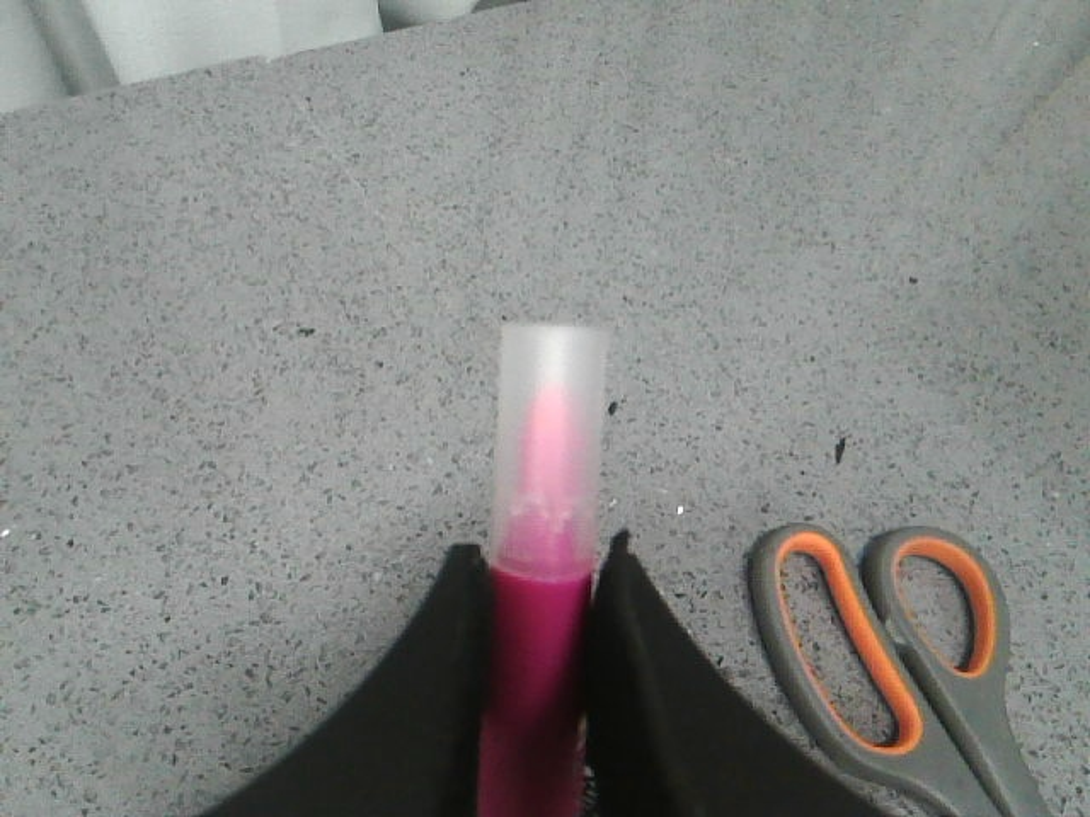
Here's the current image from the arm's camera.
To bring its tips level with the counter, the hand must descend 0.13 metres.
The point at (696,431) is 0.00 metres above the counter.
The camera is 0.24 metres above the counter.
